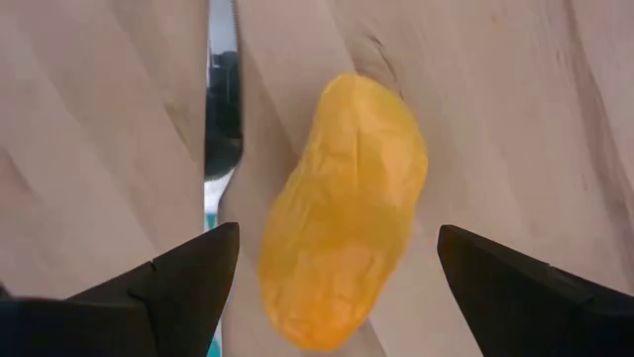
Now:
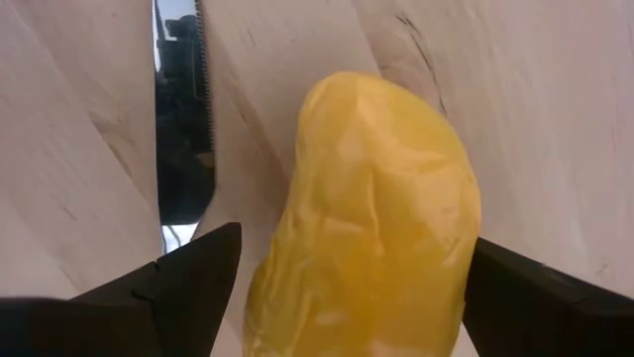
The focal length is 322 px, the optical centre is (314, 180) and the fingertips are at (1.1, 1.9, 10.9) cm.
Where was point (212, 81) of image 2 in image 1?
[243, 86]
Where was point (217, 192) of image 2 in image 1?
[243, 157]
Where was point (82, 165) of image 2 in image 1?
[154, 137]
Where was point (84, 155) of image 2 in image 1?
[156, 131]
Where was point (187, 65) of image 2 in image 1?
[224, 84]
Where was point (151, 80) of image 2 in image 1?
[202, 90]
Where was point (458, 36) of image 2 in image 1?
[410, 48]
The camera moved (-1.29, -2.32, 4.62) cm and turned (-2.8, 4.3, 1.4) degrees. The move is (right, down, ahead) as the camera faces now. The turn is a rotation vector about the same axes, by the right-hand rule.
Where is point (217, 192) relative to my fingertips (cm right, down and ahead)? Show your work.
Match in image 1: (243, 157)
Lens distortion: small
Without the rotation = (243, 157) rotated by (2.8, -4.3, -1.4) degrees = (216, 143)
Shift in y = 143 − 192 = -49 px
Pixels from centre = 143 − 180 = -37 px
Depth = (focal length × move down − pixels from centre × move ahead) / shift = (322 × (-2.32) − (-37) × 4.62) / (-49) = (-747.04 − (-170.94)) / (-49) = -576.1 / (-49) = 11.8 cm
Right of the camera = (x − centre x) × depth / focal length = (217 − 314) × 11.8 / 322 = -3.6 cm
Down from the camera = (y − centre y) × depth / focal length = (192 − 180) × 11.8 / 322 = 0.4 cm
Offset = (right, down, depth) − fingertips = (-3.6, 0.4, 11.8) − (1.1, 1.9, 10.9) = (-4.7, -1.5, 0.9) cm
Would the fingertips close on that exact spot? maybe
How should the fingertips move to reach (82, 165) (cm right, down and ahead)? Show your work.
Match in image 1: (154, 137)
Lens distortion: small
Without the rotation = (154, 137) rotated by (2.8, -4.3, -1.4) degrees = (120, 123)
Shift in y = 123 − 165 = -42 px
Pixels from centre = 123 − 180 = -57 px
Depth = (focal length × move down − pixels from centre × move ahead) / shift = (322 × (-2.32) − (-57) × 4.62) / (-42) = (-747.04 − (-263.34)) / (-42) = -483.7 / (-42) = 11.5 cm
Right of the camera = (x − centre x) × depth / focal length = (82 − 314) × 11.5 / 322 = -8.3 cm
Down from the camera = (y − centre y) × depth / focal length = (165 − 180) × 11.5 / 322 = -0.5 cm
Offset = (right, down, depth) − fingertips = (-8.3, -0.5, 11.5) − (1.1, 1.9, 10.9) = (-9.4, -2.4, 0.6) cm
Would the fingertips close on that exact spot? no
